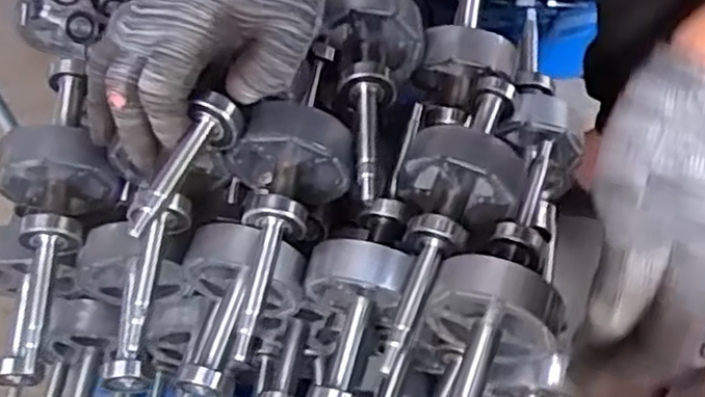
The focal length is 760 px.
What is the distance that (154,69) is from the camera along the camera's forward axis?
41.3 cm

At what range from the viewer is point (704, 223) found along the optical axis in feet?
1.077

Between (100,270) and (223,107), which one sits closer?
(223,107)

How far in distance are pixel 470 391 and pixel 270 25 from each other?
0.227 meters

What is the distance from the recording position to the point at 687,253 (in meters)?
0.337

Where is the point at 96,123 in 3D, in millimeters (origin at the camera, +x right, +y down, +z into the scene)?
(-157, -46, 464)

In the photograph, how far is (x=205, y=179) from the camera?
19.34 inches

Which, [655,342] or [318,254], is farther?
[318,254]

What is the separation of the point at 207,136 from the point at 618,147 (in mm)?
225

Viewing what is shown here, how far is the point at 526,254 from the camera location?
1.510 ft

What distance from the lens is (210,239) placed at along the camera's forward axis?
0.474 meters

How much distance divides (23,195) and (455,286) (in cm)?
29.7

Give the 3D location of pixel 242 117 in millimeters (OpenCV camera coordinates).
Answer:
(-64, -47, 444)

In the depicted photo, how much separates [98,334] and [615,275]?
1.272 ft

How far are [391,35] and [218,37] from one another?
0.146 meters

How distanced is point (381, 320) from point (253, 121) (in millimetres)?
150

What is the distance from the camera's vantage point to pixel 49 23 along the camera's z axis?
2.673 feet

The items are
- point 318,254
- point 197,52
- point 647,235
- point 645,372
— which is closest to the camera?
point 647,235

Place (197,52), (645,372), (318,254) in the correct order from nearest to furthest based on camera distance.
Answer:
(645,372) → (197,52) → (318,254)

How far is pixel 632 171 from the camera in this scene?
33.3 cm

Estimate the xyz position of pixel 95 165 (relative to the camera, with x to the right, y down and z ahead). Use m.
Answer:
(-0.161, -0.021, 0.476)

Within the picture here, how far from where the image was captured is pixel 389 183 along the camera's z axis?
506 millimetres
